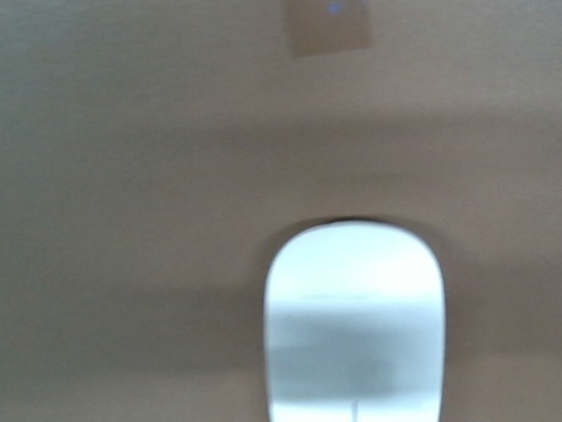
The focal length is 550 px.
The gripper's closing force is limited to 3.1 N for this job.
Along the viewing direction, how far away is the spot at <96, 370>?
I'd say 21.6 cm.
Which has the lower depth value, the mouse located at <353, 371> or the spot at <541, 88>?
Going with the spot at <541, 88>.
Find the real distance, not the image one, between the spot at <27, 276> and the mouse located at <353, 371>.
About 11.9 cm.
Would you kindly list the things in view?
There is a white computer mouse on a brown surface, with a brown tape-like patch at the top edge.
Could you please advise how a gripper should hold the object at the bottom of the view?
Gently, by its two long sides
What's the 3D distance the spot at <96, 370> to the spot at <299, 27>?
Roughly 14.7 cm in a straight line.
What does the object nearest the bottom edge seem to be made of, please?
It seems to be made of smooth, glossy plastic.
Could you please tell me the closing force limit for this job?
3.1 N
